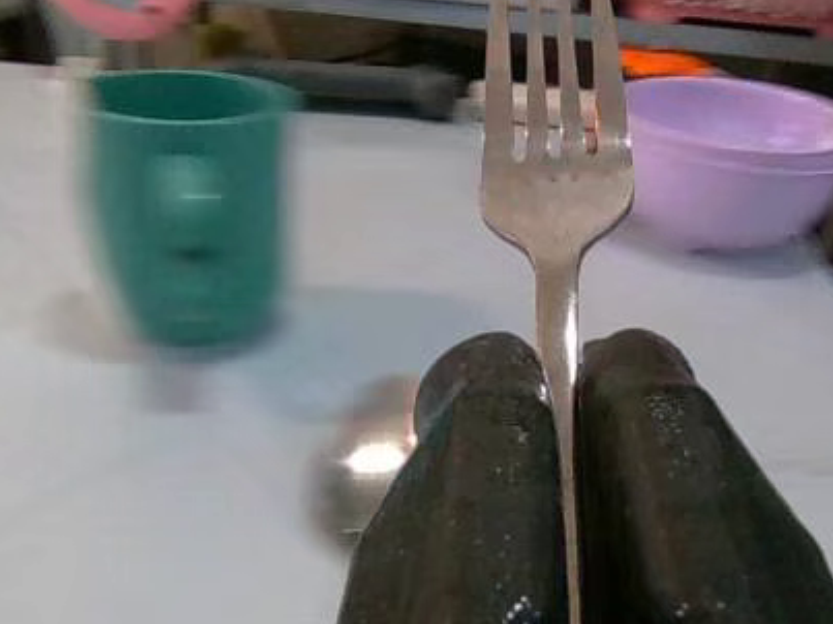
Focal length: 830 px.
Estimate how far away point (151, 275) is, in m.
0.288
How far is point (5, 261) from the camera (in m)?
0.365
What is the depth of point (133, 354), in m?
0.305
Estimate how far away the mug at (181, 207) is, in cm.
28.2
